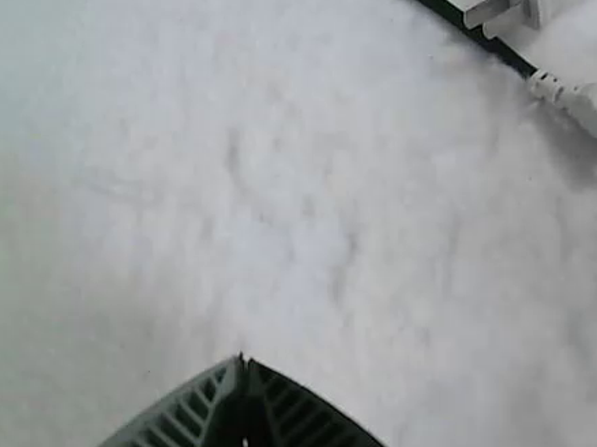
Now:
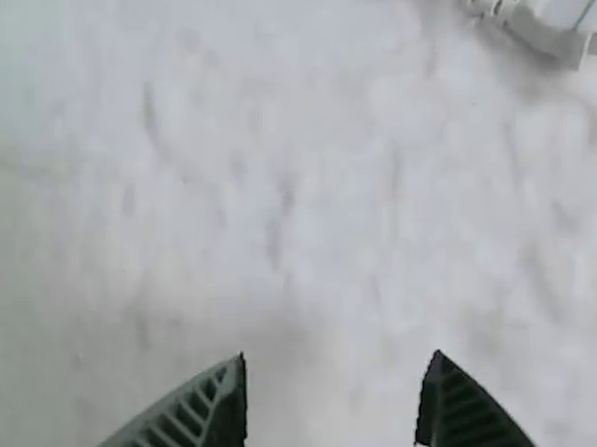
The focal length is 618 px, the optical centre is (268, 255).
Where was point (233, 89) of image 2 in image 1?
[312, 141]
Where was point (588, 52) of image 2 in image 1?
out of view
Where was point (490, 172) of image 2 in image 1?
[540, 242]
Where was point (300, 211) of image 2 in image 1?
[362, 258]
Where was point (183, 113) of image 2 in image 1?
[263, 158]
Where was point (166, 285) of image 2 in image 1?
[233, 312]
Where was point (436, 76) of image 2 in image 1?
[498, 151]
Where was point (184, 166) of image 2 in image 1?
[260, 206]
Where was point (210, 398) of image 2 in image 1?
on the gripper
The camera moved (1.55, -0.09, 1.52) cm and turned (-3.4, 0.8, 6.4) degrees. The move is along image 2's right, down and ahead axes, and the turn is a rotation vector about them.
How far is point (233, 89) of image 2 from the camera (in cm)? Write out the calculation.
Match in image 1: (312, 141)
Lens distortion: small
Corrected for the turn = (312, 141) rotated by (3.4, -0.8, -6.4) degrees = (289, 99)
Parallax in x = 289 - 233 = 56 px
Pixels from centre = 289 - 268 = 21 px
Depth = (focal length * move right - pixels from centre * move ahead) / parallax = (618 * 1.55 - 21 * 1.52) / 56 = (957.9 - 31.92) / 56 = 925.98 / 56 = 16.5 cm
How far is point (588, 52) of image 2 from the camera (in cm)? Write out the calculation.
Match in image 1: out of view, so can't triangulate
Depth by eye ~ 15.0 cm
